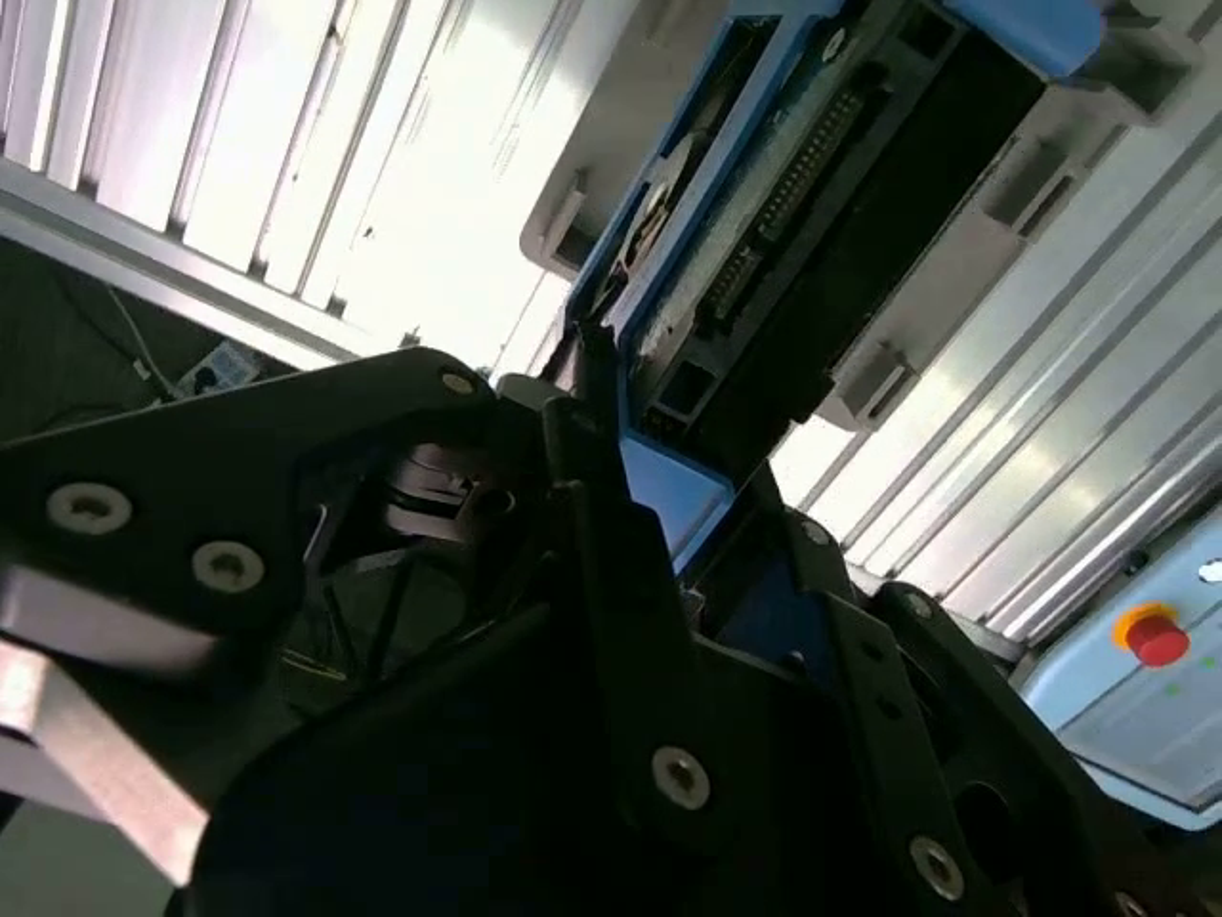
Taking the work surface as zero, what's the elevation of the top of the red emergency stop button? About 55 mm.
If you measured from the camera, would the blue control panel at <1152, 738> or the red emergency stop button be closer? The red emergency stop button.
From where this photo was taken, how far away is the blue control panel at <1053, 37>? About 91 mm.
